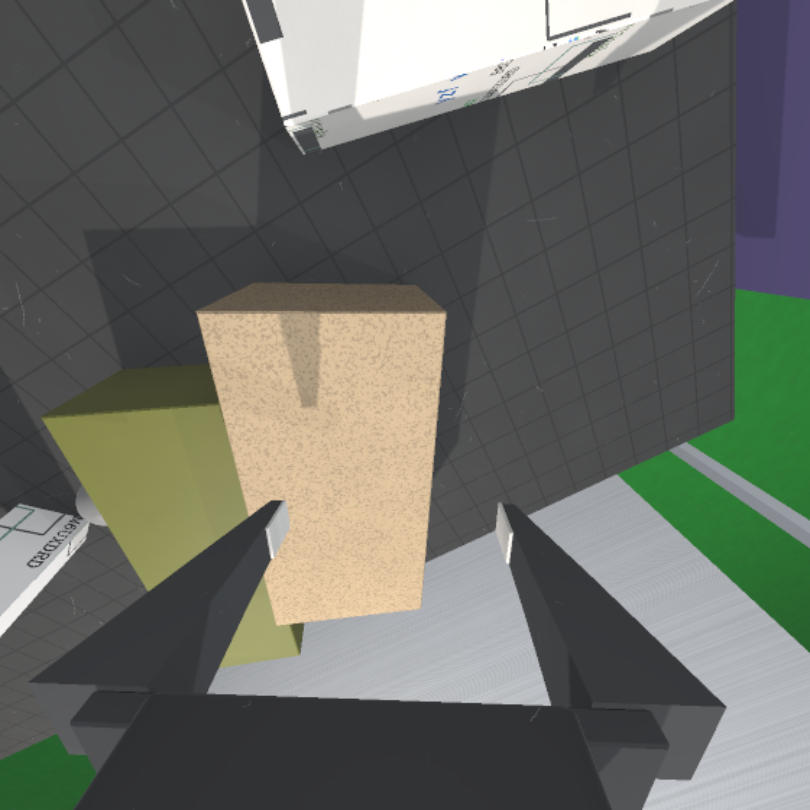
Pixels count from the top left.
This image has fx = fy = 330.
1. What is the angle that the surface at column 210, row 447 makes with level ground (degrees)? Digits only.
0
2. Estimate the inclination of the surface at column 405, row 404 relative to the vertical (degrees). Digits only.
90
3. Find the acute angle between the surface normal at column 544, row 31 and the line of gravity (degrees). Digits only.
0
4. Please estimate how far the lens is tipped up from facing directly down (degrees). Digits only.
28
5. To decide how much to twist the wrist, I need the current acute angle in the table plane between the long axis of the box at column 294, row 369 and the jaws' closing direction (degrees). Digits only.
88
